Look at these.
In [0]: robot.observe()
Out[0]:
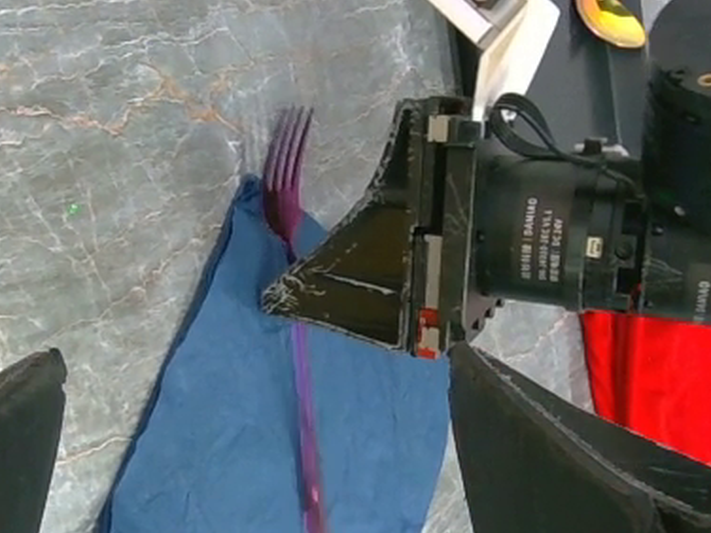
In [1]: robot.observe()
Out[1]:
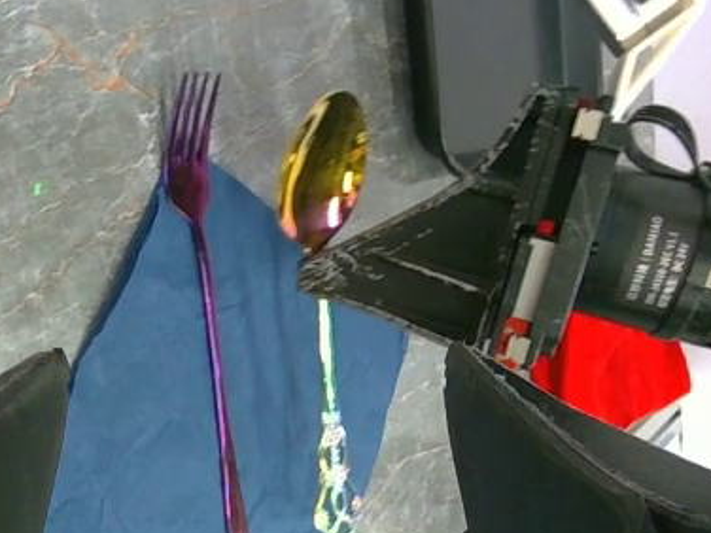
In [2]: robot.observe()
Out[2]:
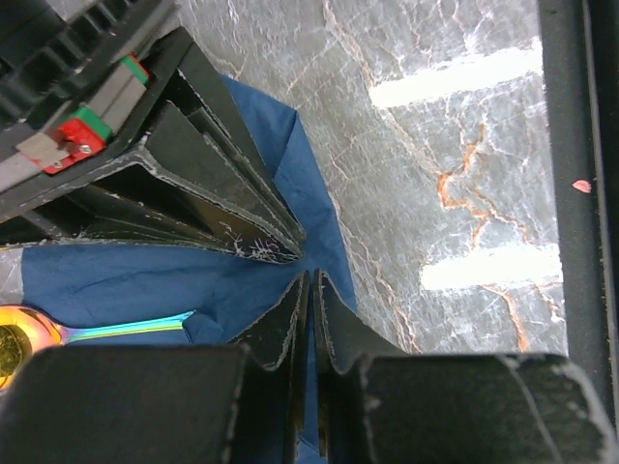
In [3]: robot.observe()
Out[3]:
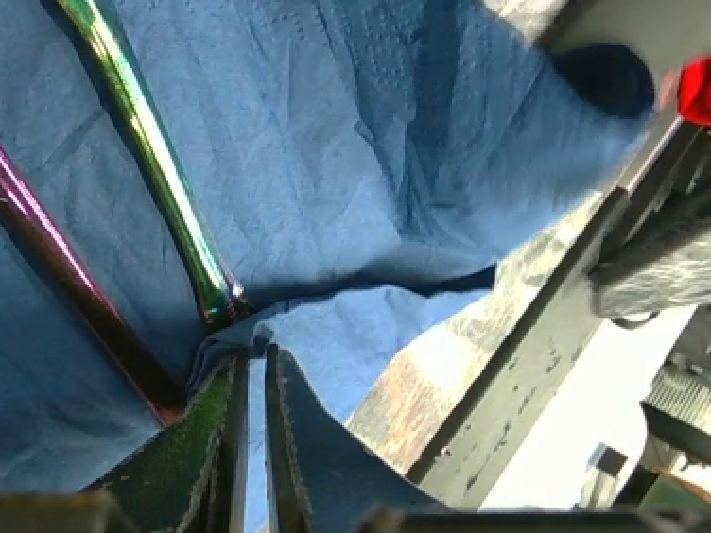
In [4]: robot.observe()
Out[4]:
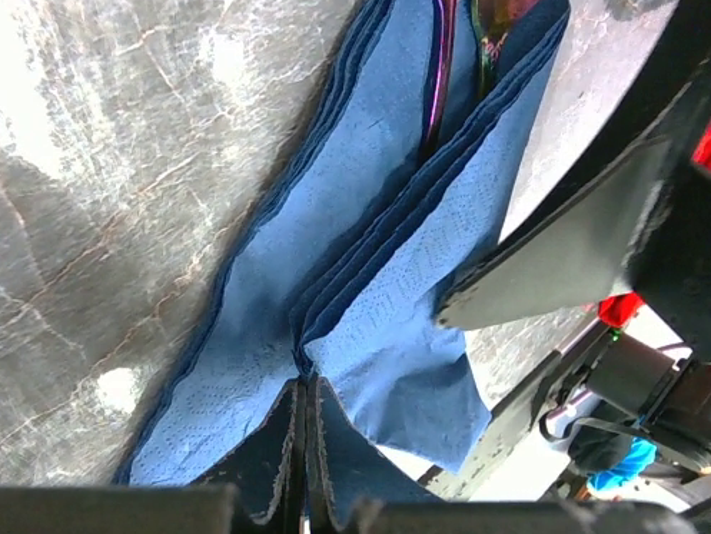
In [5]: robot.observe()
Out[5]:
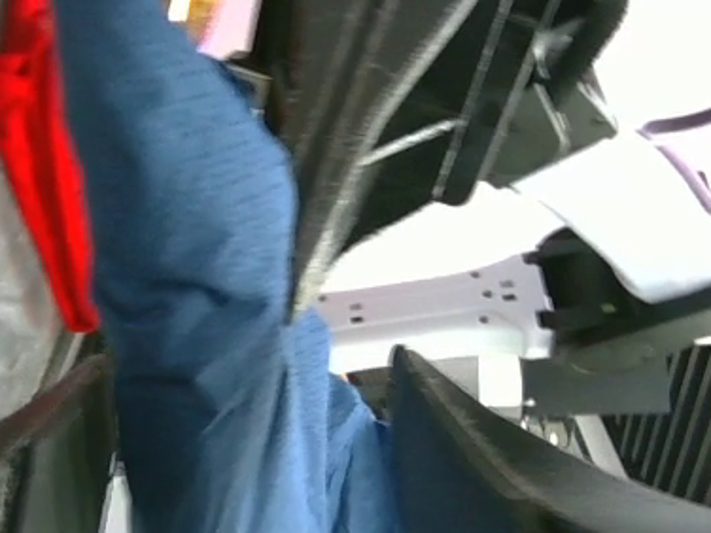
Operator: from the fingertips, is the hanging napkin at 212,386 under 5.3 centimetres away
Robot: Yes
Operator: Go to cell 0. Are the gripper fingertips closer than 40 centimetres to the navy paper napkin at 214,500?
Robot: Yes
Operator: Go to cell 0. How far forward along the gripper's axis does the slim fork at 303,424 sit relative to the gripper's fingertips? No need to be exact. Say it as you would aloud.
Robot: Ten centimetres
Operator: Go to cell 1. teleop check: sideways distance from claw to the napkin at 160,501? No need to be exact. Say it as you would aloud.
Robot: Four centimetres left
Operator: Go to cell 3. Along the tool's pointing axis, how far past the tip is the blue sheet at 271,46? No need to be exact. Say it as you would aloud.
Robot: Three centimetres
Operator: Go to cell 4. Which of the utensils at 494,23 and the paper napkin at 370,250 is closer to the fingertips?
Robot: The paper napkin
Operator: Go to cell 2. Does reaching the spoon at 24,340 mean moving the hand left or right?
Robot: Left
